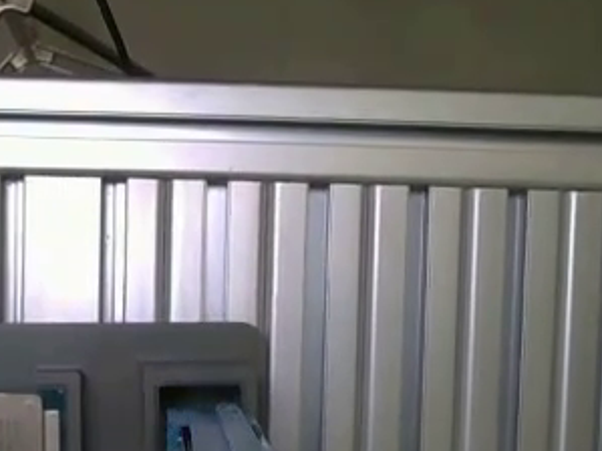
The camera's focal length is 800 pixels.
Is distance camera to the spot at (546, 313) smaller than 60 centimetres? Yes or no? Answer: yes
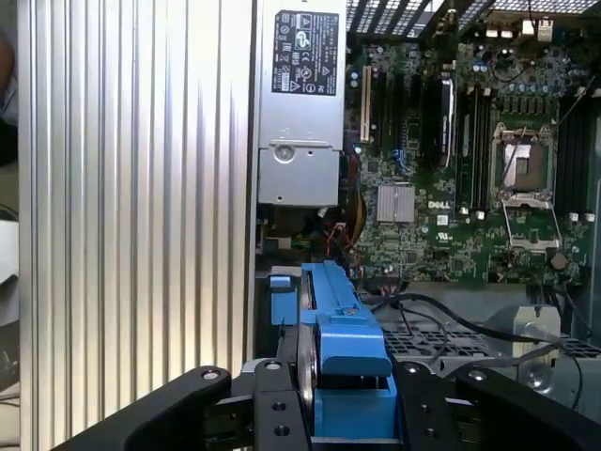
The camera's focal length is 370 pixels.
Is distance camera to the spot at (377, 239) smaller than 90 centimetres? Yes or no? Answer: yes
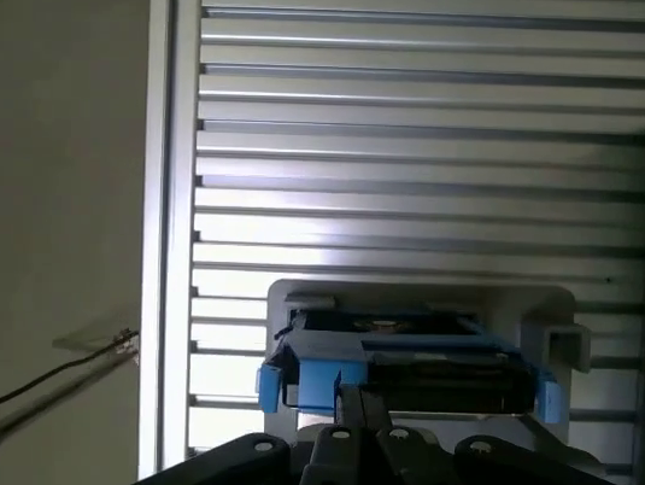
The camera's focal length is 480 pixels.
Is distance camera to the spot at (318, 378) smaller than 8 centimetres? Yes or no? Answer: no
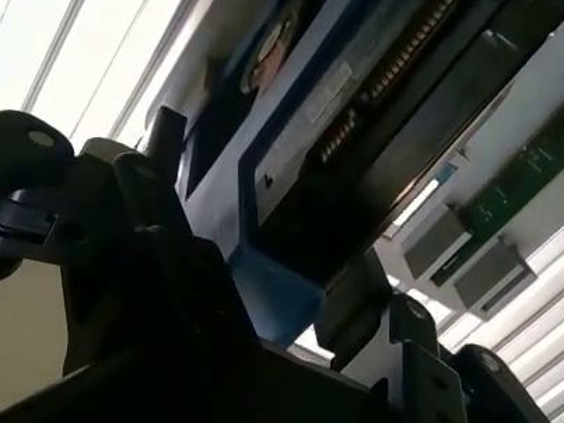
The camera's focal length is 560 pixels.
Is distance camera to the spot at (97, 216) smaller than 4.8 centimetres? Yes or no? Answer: no
